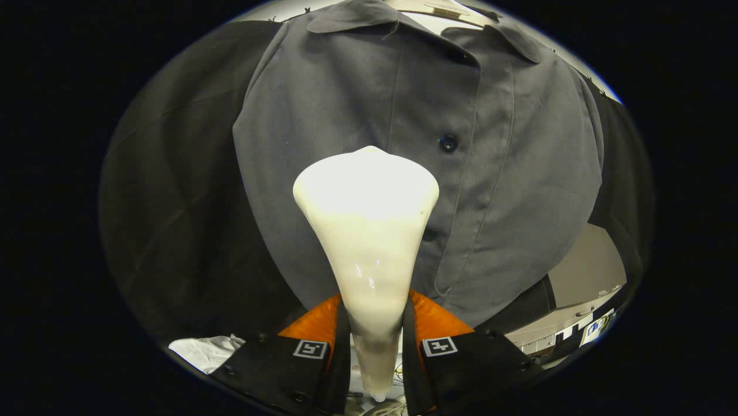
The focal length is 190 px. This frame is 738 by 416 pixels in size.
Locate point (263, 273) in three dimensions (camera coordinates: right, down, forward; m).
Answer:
(-0.514, 0.356, 0.781)

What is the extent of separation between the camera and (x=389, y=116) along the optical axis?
124 millimetres

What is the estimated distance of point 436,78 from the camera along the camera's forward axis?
0.10m

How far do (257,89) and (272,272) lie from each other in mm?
931

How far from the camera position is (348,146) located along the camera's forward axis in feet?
0.47

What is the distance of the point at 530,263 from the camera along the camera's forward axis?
16.7 centimetres

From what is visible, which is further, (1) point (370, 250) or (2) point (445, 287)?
(2) point (445, 287)

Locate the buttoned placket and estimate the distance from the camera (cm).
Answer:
[448, 143], 12.7 cm

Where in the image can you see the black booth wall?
[171, 190]

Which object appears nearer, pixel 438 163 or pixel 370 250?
pixel 370 250

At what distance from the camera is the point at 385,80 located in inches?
4.32

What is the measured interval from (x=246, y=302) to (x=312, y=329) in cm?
94.1

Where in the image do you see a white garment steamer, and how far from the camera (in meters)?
(368, 231), 0.109 meters

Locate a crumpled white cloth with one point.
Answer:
[206,351]

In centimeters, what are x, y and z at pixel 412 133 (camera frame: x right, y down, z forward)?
(3.1, -6.2, 12.8)

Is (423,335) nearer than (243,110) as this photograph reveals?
Yes

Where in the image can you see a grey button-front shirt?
[341,101]

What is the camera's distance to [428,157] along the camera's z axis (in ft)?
0.44

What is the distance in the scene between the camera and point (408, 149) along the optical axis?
0.13 metres

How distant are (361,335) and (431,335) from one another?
0.05 metres

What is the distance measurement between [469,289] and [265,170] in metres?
0.28

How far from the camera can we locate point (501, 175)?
0.13 m
